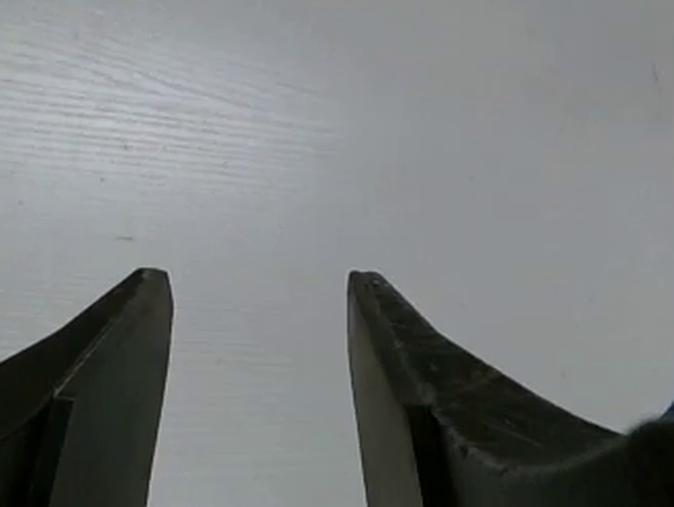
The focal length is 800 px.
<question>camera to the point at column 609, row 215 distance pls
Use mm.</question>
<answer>roughly 603 mm</answer>
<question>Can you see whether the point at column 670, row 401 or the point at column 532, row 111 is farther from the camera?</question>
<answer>the point at column 670, row 401</answer>
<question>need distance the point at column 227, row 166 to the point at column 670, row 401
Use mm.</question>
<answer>roughly 432 mm</answer>
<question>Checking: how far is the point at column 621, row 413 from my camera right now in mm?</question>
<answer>roughly 613 mm</answer>
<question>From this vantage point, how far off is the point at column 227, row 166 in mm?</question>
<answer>roughly 409 mm</answer>
